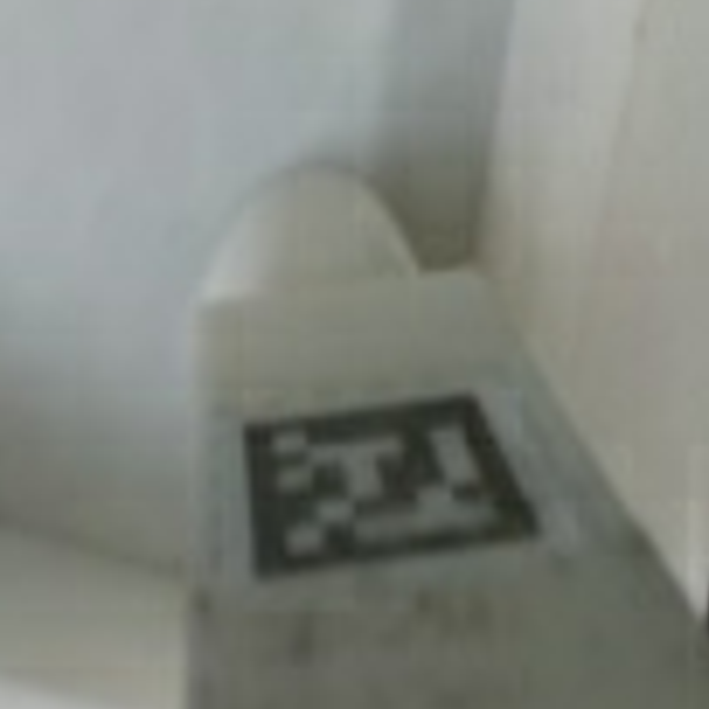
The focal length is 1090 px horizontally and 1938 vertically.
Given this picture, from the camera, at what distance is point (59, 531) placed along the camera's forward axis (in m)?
0.142

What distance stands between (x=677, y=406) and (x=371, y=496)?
56mm

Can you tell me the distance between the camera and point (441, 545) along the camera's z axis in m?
0.076

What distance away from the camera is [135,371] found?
140 mm

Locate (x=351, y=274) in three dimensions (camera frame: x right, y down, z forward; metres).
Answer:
(0.000, -0.005, 0.125)

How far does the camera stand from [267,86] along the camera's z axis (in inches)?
5.43

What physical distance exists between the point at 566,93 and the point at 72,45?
0.195 feet

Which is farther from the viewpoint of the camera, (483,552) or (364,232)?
(364,232)

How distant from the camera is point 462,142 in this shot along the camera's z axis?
0.142 meters

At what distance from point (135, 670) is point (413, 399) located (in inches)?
1.92

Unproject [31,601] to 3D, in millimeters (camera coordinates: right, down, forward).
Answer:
(-39, 17, 131)

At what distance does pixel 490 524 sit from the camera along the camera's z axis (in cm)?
7.7

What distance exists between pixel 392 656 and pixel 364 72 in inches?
3.13

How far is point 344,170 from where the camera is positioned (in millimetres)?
141

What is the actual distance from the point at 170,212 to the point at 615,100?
55mm

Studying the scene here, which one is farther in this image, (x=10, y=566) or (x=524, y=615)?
(x=10, y=566)

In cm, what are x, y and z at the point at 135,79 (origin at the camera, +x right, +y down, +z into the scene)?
(-2.7, -1.9, 13.5)

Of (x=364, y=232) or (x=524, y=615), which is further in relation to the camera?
(x=364, y=232)

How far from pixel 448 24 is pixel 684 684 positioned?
0.085m

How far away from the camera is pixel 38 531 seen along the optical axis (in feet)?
0.464

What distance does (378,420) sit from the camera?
0.091m
